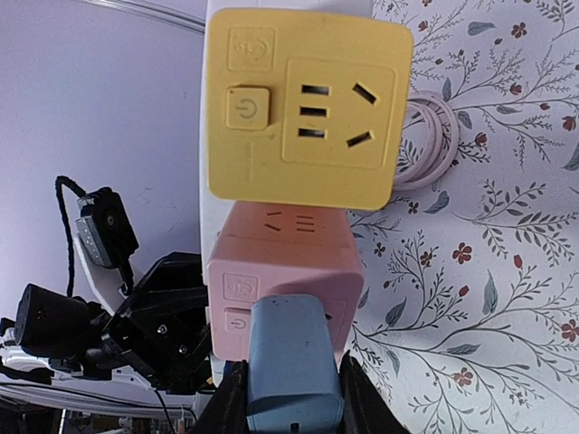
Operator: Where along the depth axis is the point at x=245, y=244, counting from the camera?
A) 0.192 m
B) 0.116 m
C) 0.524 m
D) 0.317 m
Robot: B)
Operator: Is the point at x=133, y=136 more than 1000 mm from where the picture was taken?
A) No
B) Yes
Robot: A)
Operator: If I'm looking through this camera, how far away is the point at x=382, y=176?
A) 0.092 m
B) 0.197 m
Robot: A)
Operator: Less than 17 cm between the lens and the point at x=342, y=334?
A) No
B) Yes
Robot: B)
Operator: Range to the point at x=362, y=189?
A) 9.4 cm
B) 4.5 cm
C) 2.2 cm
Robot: A)
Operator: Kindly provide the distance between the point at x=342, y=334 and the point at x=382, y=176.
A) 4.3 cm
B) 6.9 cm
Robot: B)
